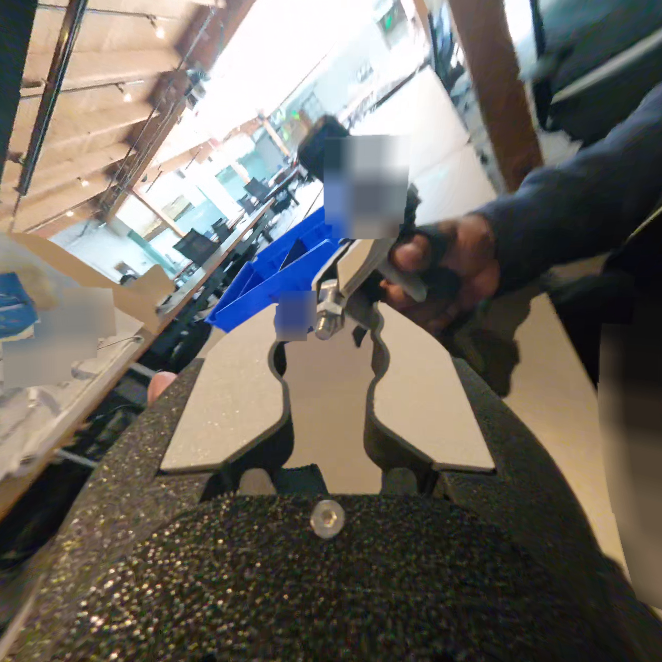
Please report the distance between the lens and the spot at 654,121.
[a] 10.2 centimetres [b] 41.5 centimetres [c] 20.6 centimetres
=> c
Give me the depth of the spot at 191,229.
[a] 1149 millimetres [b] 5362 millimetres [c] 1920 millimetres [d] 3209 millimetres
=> d
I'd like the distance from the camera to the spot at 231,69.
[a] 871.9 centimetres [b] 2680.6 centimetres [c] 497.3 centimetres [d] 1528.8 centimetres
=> c
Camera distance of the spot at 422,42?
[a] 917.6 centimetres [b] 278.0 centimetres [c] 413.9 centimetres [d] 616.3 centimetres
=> c
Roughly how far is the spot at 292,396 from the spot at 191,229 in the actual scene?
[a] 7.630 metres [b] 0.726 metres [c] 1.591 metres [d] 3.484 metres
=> d
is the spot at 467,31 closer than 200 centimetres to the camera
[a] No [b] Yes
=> b
